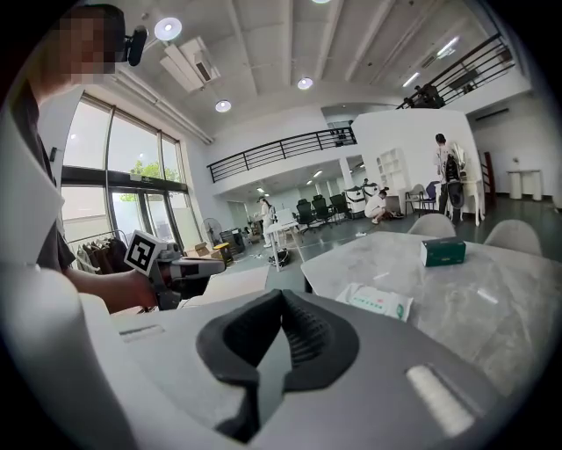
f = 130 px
Question: Distance from camera: which is greater, the surface at (276, 191) or the surface at (296, 167)?
Answer: the surface at (276, 191)

Question: Where in the image do you see any pack, and how far from the camera (in feet)?
Answer: (376, 301), 0.9 feet

